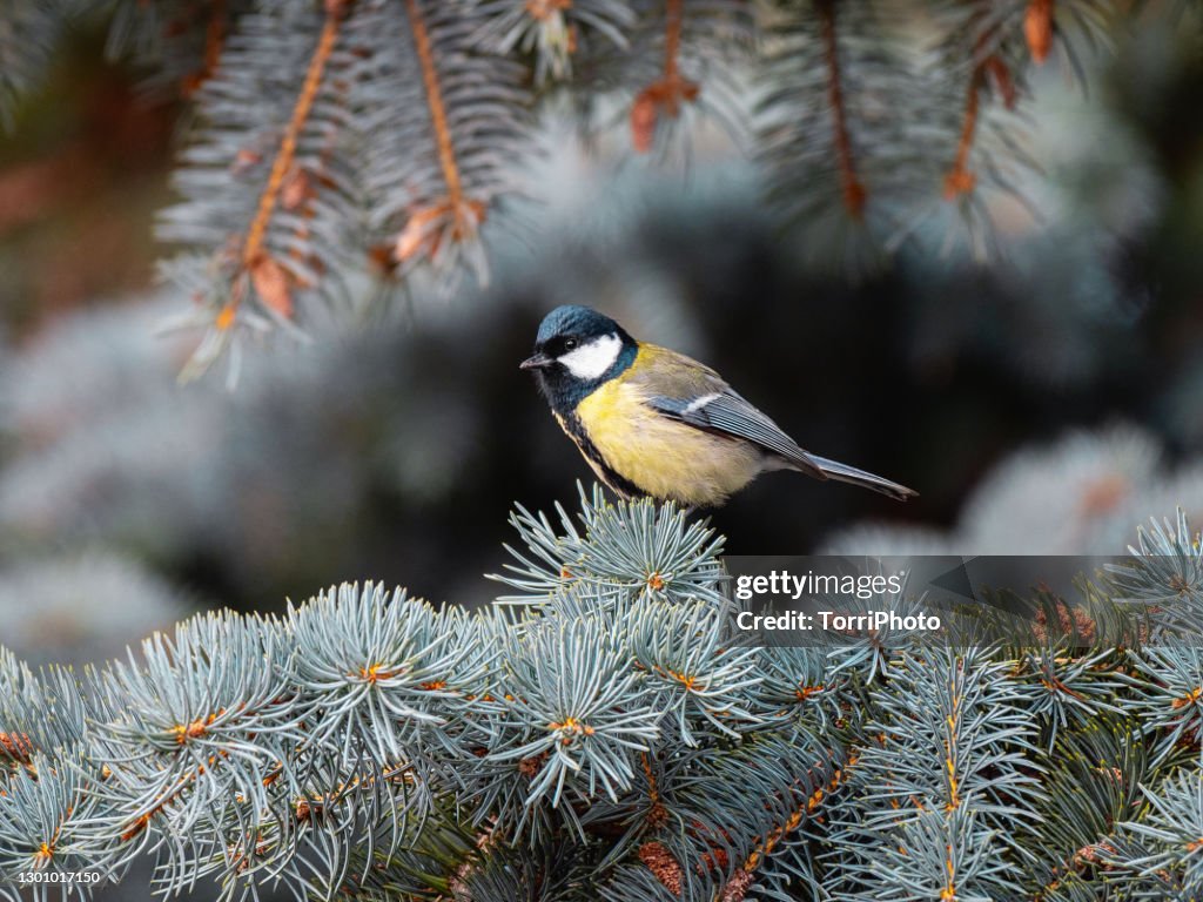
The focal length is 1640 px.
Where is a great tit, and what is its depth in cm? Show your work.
Pixel: (662, 417)
Opposite edges: (532, 356), (911, 497)
Size in the image = sqrt((911 - 532)^2 + (497 - 356)^2) = 404 px
Physical size: about 13.2 cm
Depth = focal length * physical size / size in the image = 1640 * 13.2 / 404 = 53.6 cm
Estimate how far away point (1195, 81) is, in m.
0.713
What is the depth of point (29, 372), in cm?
69.1
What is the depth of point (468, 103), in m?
0.521
